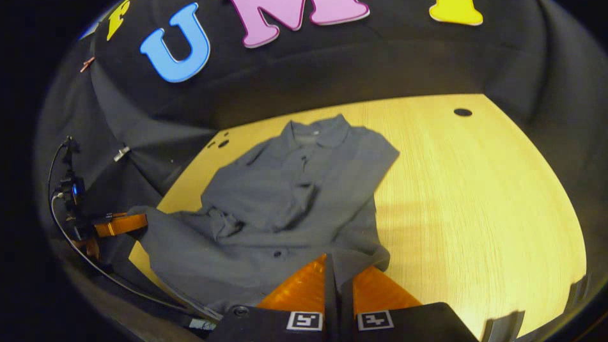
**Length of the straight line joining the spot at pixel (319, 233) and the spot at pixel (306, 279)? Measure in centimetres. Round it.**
roughly 18 cm

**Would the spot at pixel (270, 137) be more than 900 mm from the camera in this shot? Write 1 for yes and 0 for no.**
0

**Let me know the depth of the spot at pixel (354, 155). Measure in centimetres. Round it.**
Depth: 42 cm.

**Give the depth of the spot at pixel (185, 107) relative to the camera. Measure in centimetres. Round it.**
I'd say 73 cm.

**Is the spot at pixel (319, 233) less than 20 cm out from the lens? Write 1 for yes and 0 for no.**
0

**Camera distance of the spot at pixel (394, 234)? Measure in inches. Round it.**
Estimated at 10 in.

